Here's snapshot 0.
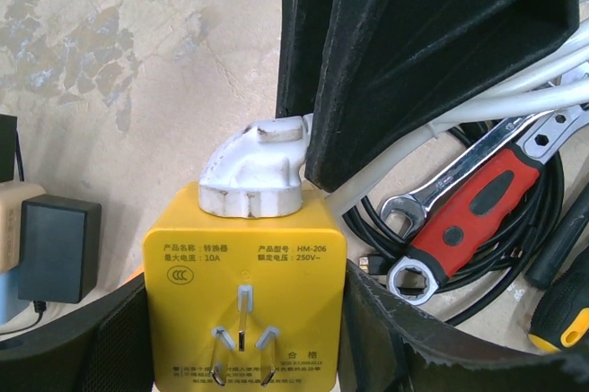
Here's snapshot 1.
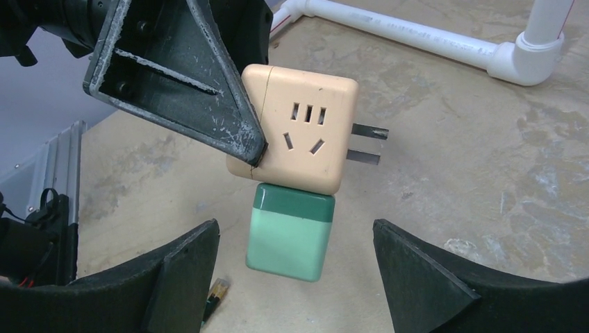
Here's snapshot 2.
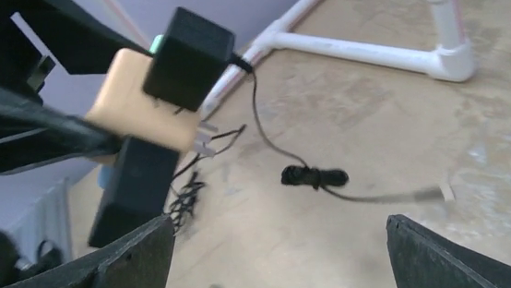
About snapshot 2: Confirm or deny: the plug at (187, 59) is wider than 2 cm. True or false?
True
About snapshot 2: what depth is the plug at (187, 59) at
Approximately 21.0 cm
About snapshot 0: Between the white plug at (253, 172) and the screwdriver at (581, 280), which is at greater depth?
The screwdriver
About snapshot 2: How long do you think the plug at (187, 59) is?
Approximately 5.1 cm
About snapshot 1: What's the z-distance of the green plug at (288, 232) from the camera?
Approximately 14.5 cm
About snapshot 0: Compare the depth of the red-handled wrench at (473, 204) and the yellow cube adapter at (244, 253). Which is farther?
The red-handled wrench
